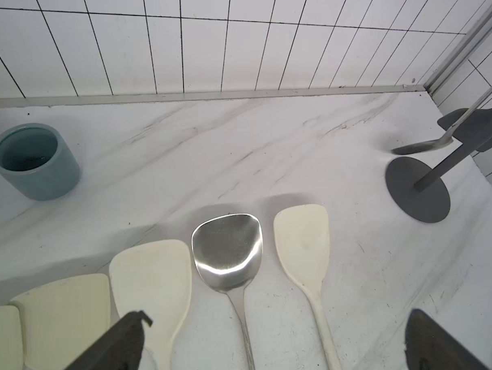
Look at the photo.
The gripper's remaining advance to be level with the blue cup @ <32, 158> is 28 cm.
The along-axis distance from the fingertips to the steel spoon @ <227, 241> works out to 23 cm.
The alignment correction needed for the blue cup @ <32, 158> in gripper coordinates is 32 cm left and 7 cm down.
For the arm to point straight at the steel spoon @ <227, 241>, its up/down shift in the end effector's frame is 17 cm down.
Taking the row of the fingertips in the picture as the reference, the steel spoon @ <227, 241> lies above it.
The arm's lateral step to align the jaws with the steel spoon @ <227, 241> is 5 cm left.
